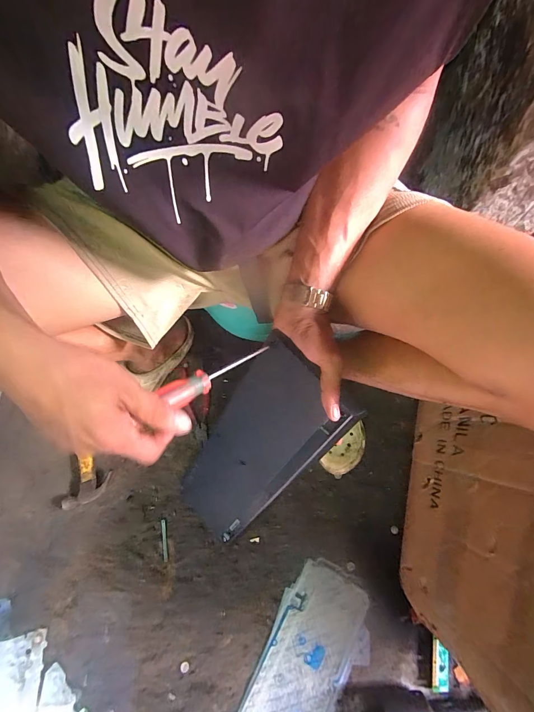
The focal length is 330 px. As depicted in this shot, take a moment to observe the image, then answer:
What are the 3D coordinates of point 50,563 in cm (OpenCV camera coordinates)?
(-39.9, 38.2, 60.5)

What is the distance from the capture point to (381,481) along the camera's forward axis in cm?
62.4

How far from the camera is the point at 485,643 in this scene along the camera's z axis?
0.998 feet

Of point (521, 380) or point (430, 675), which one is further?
point (430, 675)

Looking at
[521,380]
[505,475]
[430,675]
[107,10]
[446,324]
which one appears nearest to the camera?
[107,10]

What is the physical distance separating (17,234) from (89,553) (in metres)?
0.58

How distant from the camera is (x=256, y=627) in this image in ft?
1.84

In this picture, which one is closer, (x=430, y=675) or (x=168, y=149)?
(x=168, y=149)

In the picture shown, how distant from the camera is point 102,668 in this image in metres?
0.55

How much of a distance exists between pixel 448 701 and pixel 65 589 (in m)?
0.67

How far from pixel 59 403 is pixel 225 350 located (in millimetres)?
486

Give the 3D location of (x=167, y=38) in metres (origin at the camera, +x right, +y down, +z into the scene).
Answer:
(-0.059, -0.188, 0.194)

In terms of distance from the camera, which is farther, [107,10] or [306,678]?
[306,678]

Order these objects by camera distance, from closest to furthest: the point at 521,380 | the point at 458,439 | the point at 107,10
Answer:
the point at 107,10
the point at 521,380
the point at 458,439

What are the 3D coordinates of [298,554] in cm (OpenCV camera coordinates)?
(5.7, 35.8, 59.0)

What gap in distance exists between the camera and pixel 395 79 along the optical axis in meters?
0.21

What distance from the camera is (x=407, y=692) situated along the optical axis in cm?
49.6

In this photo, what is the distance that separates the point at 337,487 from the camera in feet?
2.02

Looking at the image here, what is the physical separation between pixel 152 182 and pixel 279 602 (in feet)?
2.15

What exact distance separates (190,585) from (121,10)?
0.74 meters

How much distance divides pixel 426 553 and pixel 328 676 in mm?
288

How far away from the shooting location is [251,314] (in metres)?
0.62

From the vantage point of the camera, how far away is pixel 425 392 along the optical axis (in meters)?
0.36
